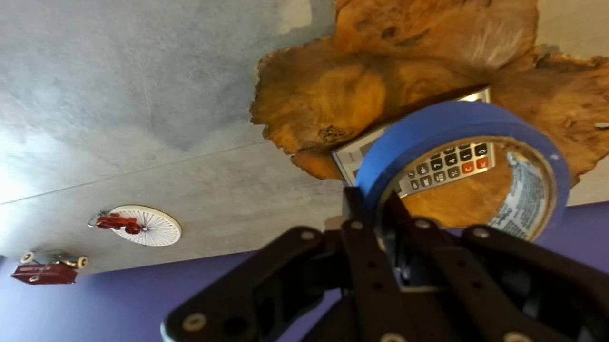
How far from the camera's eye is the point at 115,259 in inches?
24.51

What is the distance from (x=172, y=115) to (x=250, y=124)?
80 millimetres

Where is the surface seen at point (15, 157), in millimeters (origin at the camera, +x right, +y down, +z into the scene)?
(-346, -18, 416)

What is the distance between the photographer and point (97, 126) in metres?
0.373

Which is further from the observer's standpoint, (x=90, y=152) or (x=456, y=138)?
(x=90, y=152)

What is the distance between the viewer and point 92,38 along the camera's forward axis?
29.5 centimetres

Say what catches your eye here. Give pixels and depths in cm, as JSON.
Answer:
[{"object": "blue masking tape", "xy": [456, 119], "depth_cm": 13.9}]

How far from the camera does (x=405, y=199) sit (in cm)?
39.9

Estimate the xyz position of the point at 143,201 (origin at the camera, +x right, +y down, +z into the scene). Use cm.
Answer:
(-22.4, 3.9, 48.0)

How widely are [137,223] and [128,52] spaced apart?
0.294 m

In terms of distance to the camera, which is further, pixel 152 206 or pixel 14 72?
pixel 152 206

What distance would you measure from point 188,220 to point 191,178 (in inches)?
4.16

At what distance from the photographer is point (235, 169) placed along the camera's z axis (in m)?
0.423

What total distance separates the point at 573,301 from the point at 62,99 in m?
0.416

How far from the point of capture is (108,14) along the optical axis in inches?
10.99

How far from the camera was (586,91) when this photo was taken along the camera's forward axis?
0.856 ft

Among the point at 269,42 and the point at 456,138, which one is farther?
the point at 269,42

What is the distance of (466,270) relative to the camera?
3.71 inches
